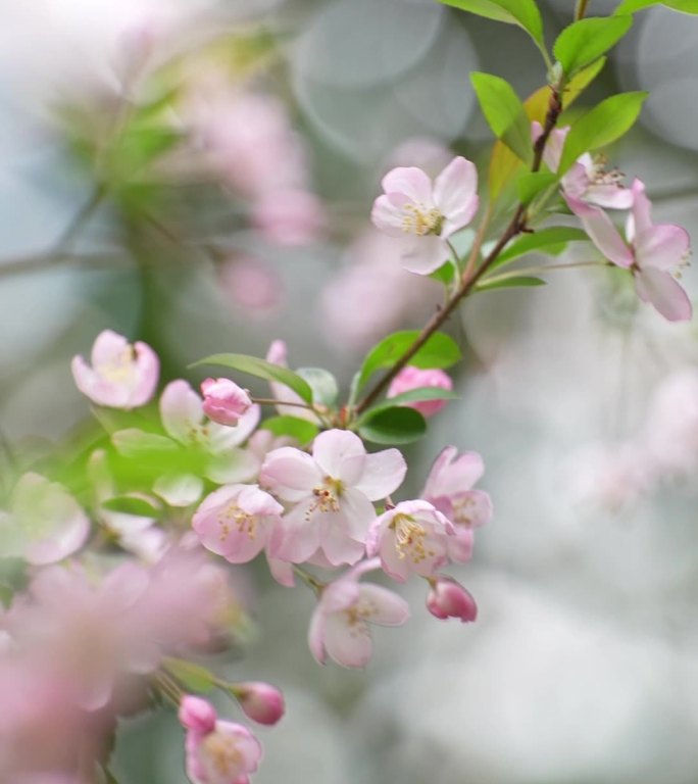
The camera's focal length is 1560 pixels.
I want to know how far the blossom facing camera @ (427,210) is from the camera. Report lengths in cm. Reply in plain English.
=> The depth of the blossom facing camera @ (427,210) is 43.2 centimetres.
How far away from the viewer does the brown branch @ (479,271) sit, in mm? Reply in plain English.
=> Along the camera's viewing axis, the brown branch @ (479,271) is 427 millimetres out.
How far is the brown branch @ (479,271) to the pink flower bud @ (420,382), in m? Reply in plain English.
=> The distance separating the brown branch @ (479,271) and the pink flower bud @ (420,382) is roughly 0.043 metres.
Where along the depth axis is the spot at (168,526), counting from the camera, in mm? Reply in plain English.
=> The spot at (168,526) has a depth from the camera of 442 millimetres.
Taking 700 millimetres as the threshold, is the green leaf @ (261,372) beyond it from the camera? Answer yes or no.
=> no
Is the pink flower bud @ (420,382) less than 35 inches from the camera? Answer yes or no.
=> yes
